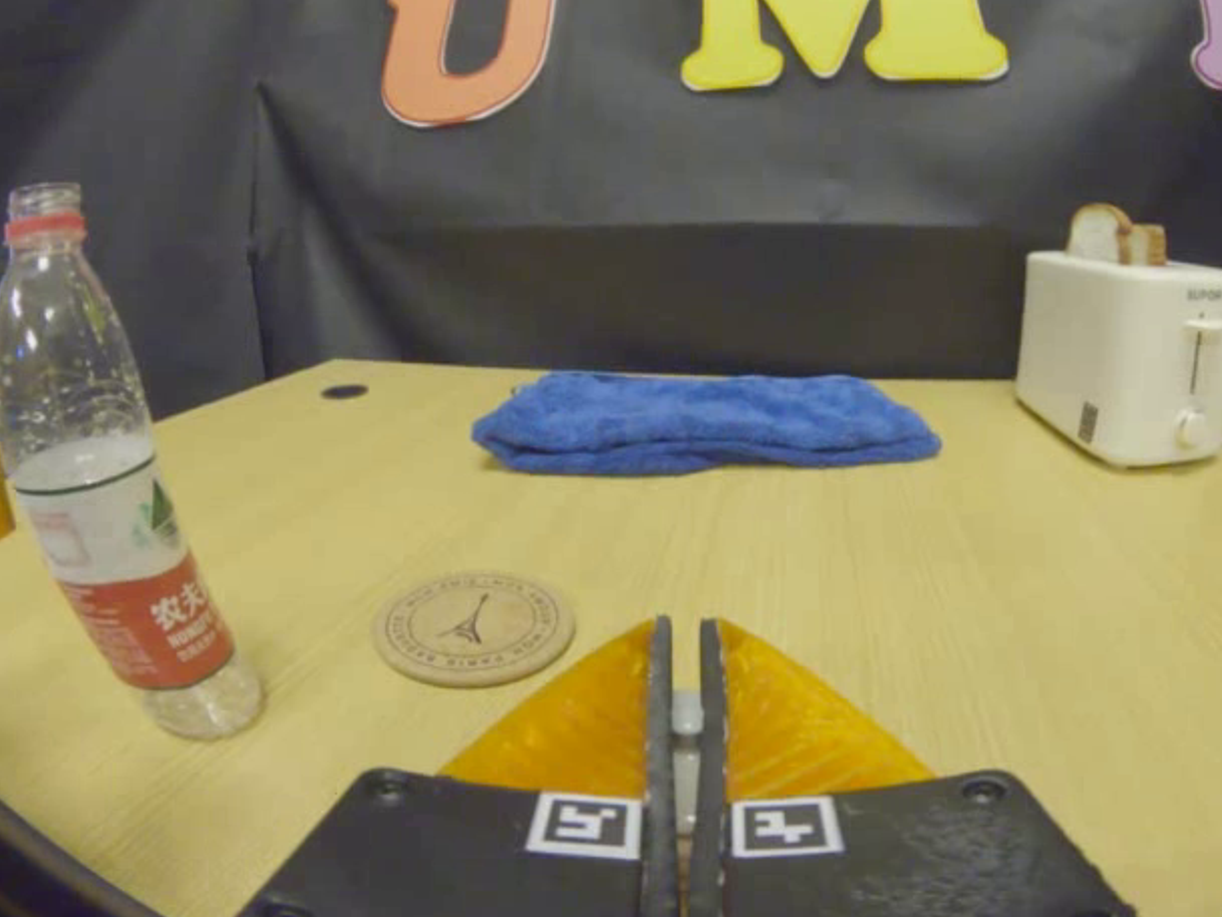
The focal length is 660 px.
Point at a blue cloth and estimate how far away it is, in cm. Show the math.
Position in the image: (578, 422)
Opposite edges: (478, 421), (928, 428)
Span in the image = √((928 - 478)² + (428 - 421)²) = 450 px
Real span ≈ 34.2 cm
Distance = focal length × real span / span in the image = 660 × 34.2 / 450 = 50.2 cm
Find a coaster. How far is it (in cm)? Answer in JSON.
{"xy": [472, 627], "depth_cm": 25.7}
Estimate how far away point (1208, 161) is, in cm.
47.6
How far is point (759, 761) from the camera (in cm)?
8.8
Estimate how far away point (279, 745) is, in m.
0.17
